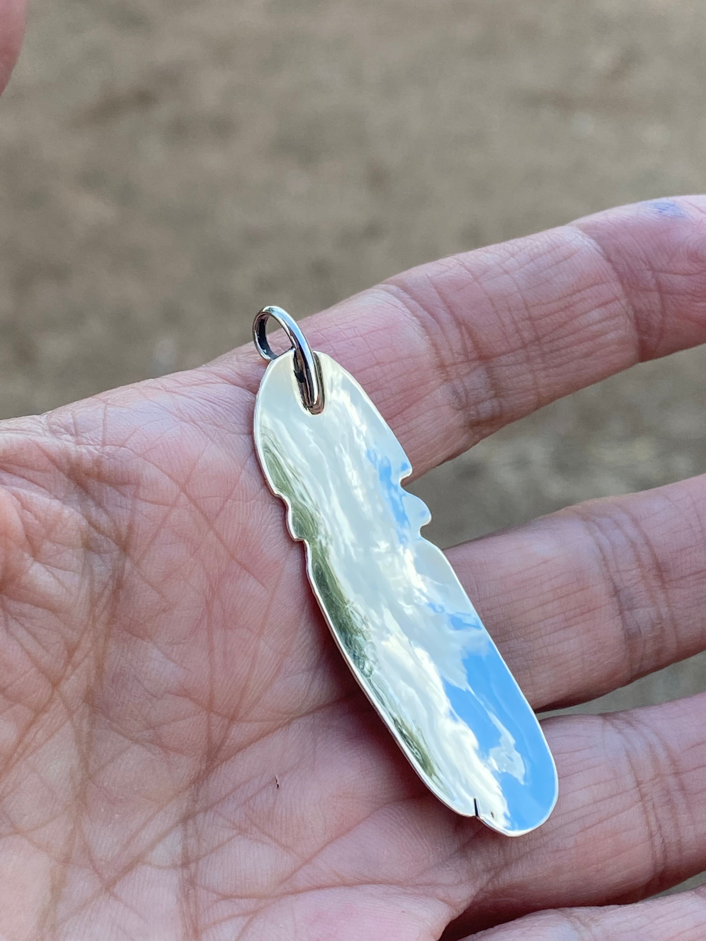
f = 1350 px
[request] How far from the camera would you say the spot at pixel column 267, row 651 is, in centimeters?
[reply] ~13.4 cm
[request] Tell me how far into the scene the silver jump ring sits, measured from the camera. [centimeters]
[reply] ~14.0 cm
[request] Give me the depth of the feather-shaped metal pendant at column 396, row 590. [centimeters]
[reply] ~13.9 cm
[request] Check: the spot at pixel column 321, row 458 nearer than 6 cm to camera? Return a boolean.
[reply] false
